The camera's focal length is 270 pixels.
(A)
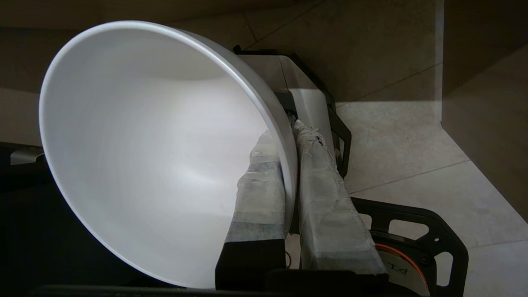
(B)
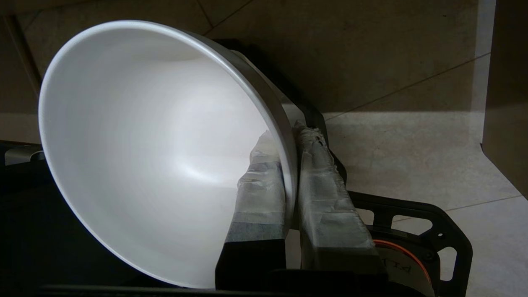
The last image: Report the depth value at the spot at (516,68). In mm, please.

378 mm

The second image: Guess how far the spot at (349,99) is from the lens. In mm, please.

593 mm

